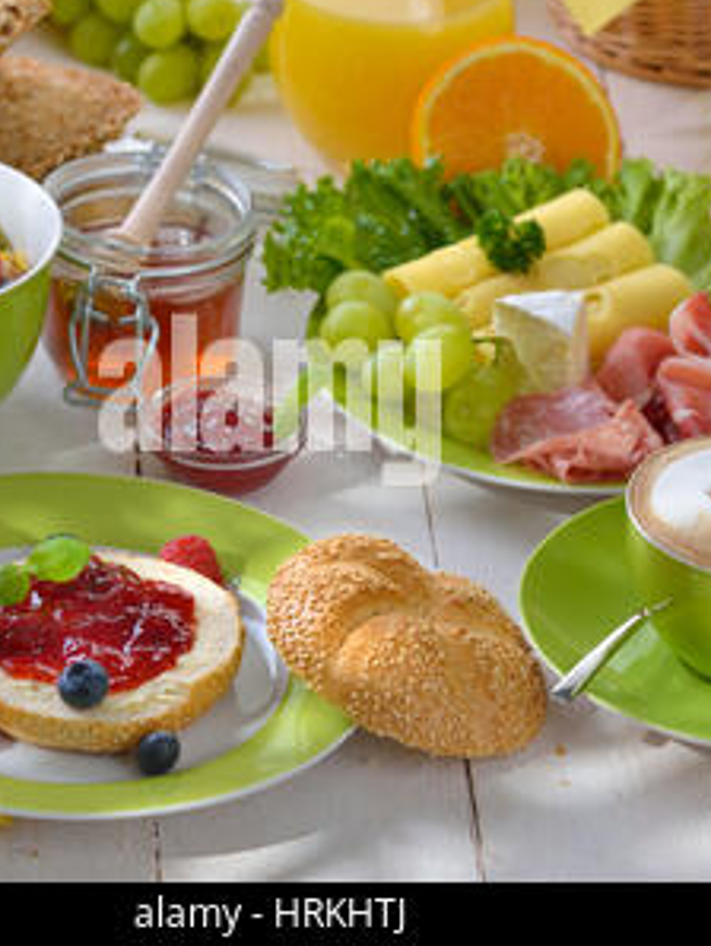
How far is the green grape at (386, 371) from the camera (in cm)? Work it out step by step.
Edges: (383, 340), (383, 399)
True size ≈ 2.1 cm
Size in pixels = 399 − 340 = 59 px
Focal length ≈ 3190 px
Depth = focal length × true size / size in pixels = 3190 × 2.1 / 59 = 113.5 cm
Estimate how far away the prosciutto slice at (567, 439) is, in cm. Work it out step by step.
Edges: (502, 408), (650, 454)
True size ≈ 5.3 cm
Size in pixels = √((650 − 502)² + (454 − 408)²) = 155 px
Depth = focal length × true size / size in pixels = 3190 × 5.3 / 155 = 109.1 cm
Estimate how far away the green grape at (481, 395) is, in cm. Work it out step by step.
Edges: (505, 351), (456, 441)
True size ≈ 3.6 cm
Size in pixels = √((505 − 456)² + (441 − 351)²) = 102 px
Depth = focal length × true size / size in pixels = 3190 × 3.6 / 102 = 112.6 cm
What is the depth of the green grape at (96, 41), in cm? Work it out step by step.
Edges: (69, 31), (115, 48)
True size ≈ 2.2 cm
Size in pixels = √((115 − 69)² + (48 − 31)²) = 49 px
Depth = focal length × true size / size in pixels = 3190 × 2.2 / 49 = 143.2 cm
